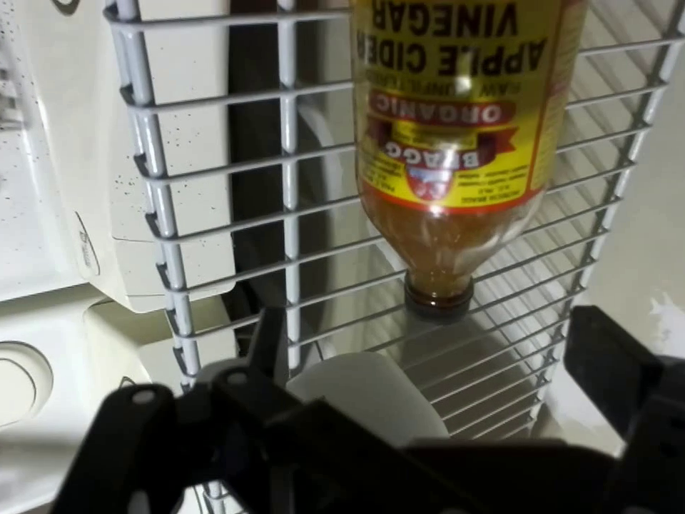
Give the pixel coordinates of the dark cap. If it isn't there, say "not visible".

438,303

